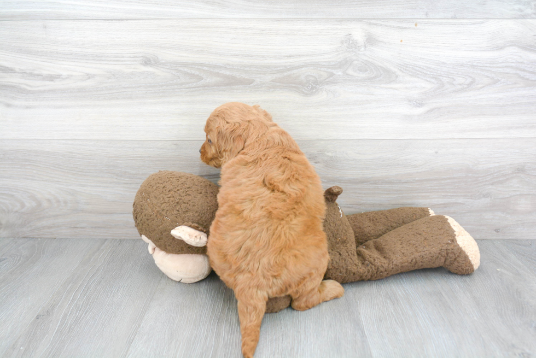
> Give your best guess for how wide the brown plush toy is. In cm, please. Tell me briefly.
The width of the brown plush toy is 24.1 cm.
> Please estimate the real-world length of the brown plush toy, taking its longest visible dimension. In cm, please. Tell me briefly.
The actual length of the brown plush toy is close to 64.0 cm.
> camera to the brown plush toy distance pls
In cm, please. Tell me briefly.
The brown plush toy sits 80.4 cm from the camera.
